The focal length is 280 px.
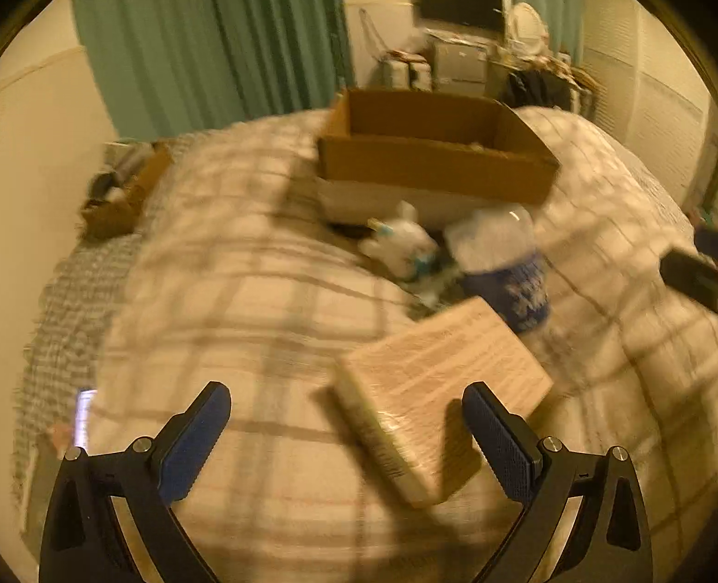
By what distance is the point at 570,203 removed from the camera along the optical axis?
26.3cm

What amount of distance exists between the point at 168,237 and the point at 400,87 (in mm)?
1913

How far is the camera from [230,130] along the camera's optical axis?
43.7cm

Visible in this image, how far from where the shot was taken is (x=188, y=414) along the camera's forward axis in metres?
0.075

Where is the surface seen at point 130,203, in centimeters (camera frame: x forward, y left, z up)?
(38.4, 42.0, 17.2)

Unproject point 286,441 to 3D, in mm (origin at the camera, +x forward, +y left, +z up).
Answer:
(103, 30, -62)

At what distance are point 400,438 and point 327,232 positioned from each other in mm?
200

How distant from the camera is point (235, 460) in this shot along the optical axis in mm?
92

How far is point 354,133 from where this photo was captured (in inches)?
13.71

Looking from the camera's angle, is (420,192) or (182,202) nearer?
(420,192)

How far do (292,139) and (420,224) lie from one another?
277mm

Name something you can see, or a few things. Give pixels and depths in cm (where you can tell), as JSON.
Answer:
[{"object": "lit phone", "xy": [84, 418]}, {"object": "open cardboard box", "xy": [430, 164], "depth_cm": 20.5}, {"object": "blue label", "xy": [509, 270], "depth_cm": 15.9}, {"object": "white toy", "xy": [398, 243], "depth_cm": 21.7}, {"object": "flat tan book", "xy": [439, 381], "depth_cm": 11.4}]

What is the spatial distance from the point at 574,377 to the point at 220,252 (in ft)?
0.860

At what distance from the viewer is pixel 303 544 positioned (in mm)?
73

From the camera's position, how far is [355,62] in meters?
1.706

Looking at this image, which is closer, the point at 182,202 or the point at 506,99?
the point at 182,202

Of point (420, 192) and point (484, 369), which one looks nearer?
point (484, 369)

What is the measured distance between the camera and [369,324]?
164mm
